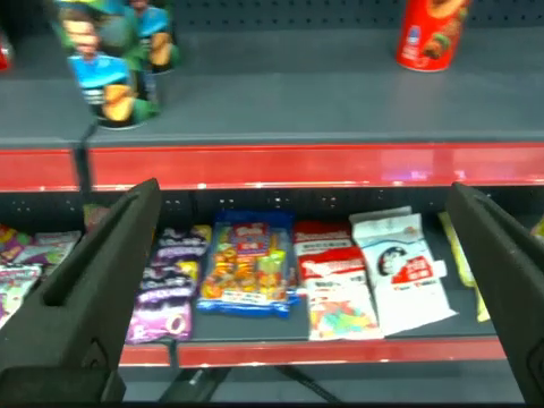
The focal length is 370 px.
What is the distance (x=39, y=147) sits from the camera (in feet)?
1.15

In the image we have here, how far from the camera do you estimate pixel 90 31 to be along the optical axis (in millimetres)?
303

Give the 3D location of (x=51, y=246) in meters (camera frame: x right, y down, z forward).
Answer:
(-0.459, 0.089, 0.778)

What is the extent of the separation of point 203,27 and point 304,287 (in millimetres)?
464

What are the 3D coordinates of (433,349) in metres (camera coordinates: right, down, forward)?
(0.286, 0.259, 0.650)

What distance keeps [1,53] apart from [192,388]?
804 millimetres

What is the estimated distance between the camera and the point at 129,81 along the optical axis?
0.34m

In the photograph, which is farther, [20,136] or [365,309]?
[365,309]

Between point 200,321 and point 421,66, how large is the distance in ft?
1.72

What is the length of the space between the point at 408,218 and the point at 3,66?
0.70m

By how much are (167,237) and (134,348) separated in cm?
22.9

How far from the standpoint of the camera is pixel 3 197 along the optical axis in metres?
0.81

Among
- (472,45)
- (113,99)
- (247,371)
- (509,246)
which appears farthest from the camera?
(247,371)

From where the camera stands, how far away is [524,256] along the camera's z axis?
0.305 ft

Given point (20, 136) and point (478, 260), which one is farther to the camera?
point (20, 136)

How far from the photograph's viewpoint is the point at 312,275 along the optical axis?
0.68 m

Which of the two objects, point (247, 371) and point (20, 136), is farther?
point (247, 371)

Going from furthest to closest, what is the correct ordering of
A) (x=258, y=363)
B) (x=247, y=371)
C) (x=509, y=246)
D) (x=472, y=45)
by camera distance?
(x=247, y=371)
(x=258, y=363)
(x=472, y=45)
(x=509, y=246)

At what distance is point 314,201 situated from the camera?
805 millimetres

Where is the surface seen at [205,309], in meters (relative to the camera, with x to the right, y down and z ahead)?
(-0.117, 0.188, 0.657)

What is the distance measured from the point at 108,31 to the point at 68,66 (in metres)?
0.22

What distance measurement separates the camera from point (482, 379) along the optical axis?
0.96 metres

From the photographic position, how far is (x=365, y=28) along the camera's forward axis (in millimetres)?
557
